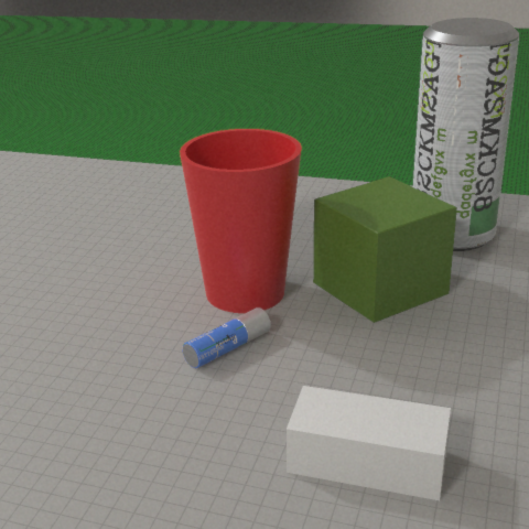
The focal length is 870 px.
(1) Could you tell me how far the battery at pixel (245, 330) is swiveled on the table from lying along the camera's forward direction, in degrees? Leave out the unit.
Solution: 47
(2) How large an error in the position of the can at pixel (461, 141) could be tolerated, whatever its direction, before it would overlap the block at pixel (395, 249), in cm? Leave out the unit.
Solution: 2.9
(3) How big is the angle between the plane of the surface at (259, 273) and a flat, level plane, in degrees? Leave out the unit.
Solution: 84
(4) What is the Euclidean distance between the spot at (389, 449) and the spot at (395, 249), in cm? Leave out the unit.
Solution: 14.0
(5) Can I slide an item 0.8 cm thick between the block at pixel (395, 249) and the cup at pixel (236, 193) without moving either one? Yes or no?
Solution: yes
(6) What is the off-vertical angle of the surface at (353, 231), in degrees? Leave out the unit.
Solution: 0
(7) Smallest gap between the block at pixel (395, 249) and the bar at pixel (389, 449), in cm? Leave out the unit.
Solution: 9.7
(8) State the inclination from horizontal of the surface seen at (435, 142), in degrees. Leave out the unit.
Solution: 90
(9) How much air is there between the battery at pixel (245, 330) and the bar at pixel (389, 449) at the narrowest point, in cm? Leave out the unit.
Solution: 6.6
